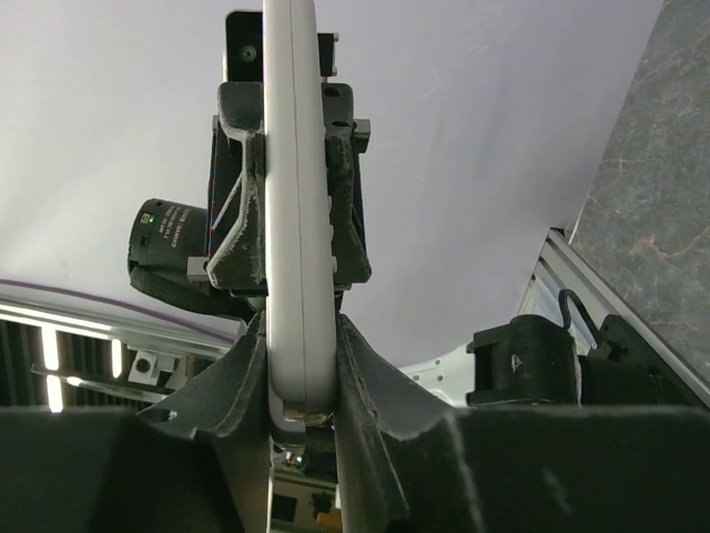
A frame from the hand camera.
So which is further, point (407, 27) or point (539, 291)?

point (539, 291)

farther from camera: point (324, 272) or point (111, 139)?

point (111, 139)

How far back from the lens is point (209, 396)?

8.1cm

